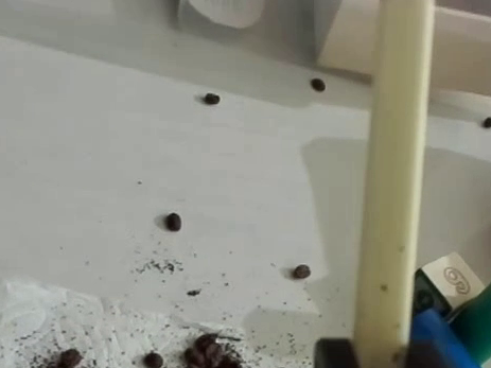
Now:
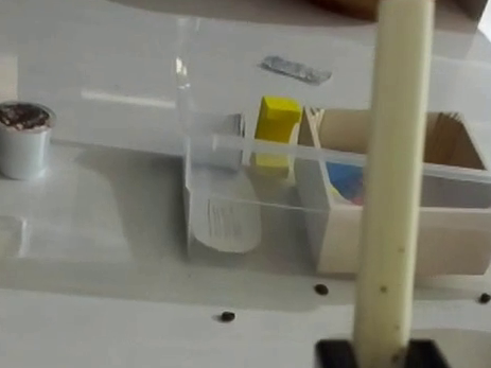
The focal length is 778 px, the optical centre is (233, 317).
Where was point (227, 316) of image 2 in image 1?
[211, 99]
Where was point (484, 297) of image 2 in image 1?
[488, 121]
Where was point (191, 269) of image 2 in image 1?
[178, 38]
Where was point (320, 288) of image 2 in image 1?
[317, 84]
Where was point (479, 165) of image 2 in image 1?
out of view
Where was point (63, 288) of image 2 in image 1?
[32, 37]
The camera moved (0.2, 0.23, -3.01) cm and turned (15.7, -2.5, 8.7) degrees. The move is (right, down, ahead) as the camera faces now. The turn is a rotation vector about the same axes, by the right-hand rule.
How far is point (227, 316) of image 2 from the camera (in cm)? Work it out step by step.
Same point in image 1: (211, 99)
Lens distortion: small
With the camera's turn undone = (211, 99) rotated by (-15.7, 2.5, -8.7) degrees = (230, 320)
Shift in y = 320 - 316 = 4 px, too small to triangulate
Depth ≈ 52.7 cm
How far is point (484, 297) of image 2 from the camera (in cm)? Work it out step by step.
Same point in image 1: (488, 121)
Lens distortion: small
With the camera's turn undone = (488, 121) rotated by (-15.7, 2.5, -8.7) degrees = (500, 298)
Shift in x = 500 - 484 = 16 px
Pixels from centre = 500 - 233 = 267 px
Depth = (focal length × move right - pixels from centre × move ahead) / shift = (778 × 0.2 - 267 × (-3.01)) / 16 = (155.6 - (-803.67)) / 16 = 959.27 / 16 = 60.0 cm
